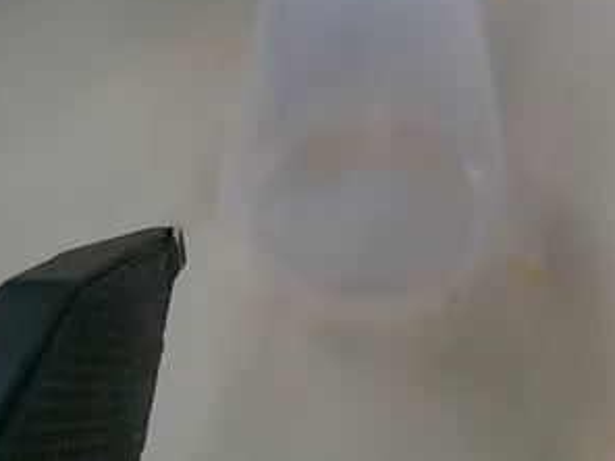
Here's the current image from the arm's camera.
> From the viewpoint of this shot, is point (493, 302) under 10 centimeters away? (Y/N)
N
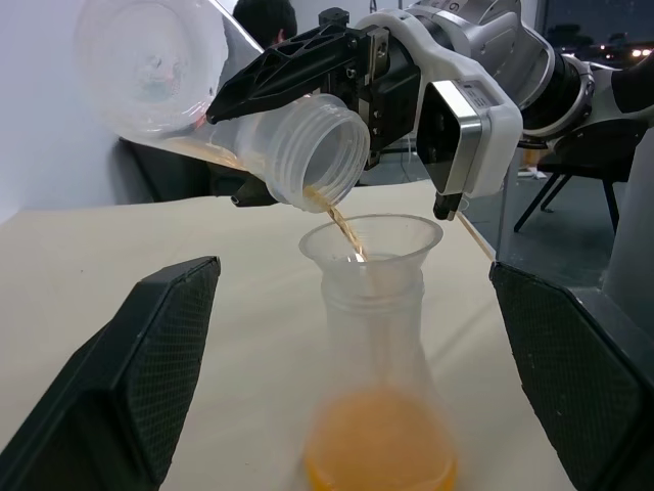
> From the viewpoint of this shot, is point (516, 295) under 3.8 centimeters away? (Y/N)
N
